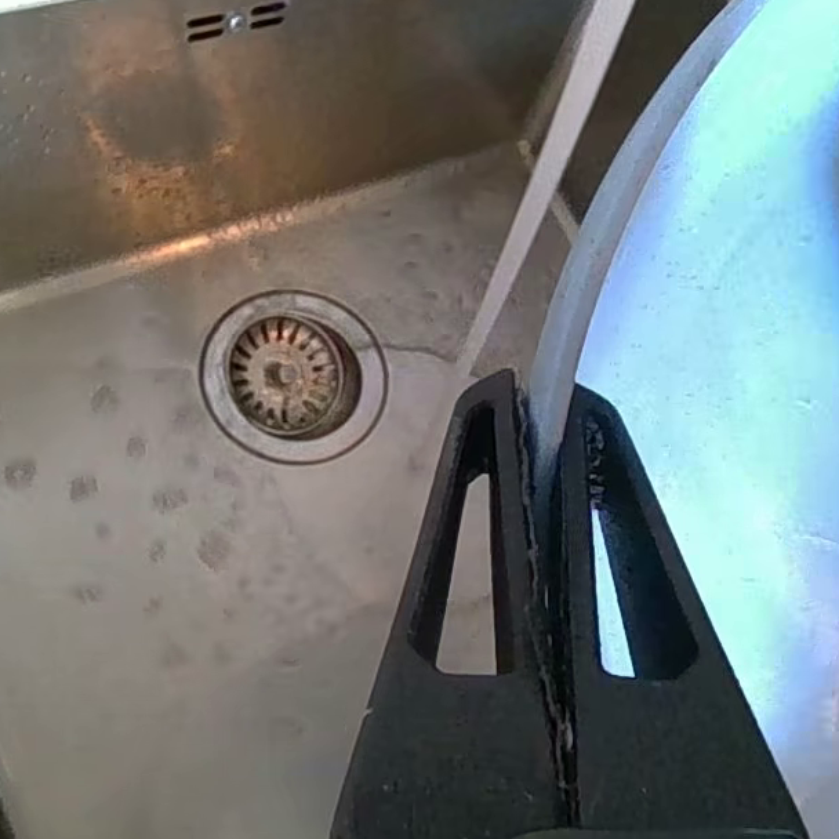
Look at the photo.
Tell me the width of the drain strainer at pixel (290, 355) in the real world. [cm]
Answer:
11.8
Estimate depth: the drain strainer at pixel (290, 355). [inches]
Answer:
23.3
